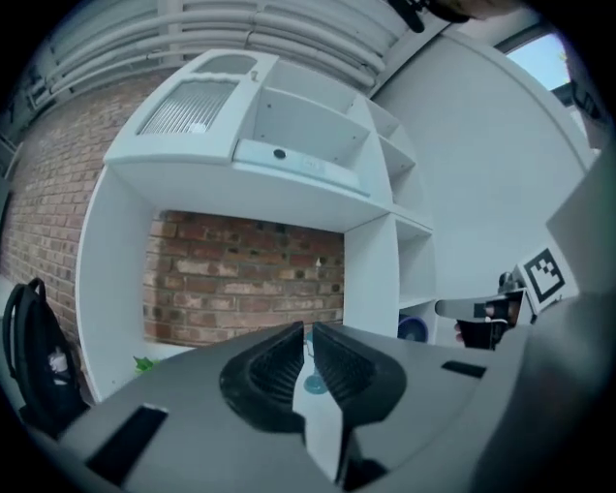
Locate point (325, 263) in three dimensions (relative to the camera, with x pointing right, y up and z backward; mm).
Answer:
(80, -78, -645)

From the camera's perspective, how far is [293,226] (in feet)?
2.020

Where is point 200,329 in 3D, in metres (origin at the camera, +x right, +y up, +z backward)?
(-0.383, -0.295, -0.407)

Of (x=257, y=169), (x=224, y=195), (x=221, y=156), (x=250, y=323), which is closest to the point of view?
(x=221, y=156)

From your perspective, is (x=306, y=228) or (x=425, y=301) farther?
(x=306, y=228)

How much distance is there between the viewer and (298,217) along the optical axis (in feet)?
1.527

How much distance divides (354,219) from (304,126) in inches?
15.22

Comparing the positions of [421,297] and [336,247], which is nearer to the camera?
[421,297]

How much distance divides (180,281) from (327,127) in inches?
30.02

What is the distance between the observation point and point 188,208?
38.5 cm

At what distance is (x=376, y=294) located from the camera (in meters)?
0.403

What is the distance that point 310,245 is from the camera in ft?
2.069

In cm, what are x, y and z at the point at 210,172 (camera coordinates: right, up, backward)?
(-19.2, 14.6, -24.1)

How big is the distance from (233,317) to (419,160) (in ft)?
3.425

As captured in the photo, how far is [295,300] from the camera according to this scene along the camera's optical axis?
564mm

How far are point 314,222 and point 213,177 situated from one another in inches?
13.11

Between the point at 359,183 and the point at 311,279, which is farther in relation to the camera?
the point at 311,279

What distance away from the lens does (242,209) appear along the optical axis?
1.352 feet

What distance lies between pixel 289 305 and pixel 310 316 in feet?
0.347

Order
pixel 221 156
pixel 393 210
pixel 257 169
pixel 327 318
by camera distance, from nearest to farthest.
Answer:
1. pixel 221 156
2. pixel 257 169
3. pixel 393 210
4. pixel 327 318

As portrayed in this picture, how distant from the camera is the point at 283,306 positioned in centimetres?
54.0

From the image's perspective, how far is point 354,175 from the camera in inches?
13.50

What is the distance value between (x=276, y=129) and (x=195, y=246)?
0.525 m
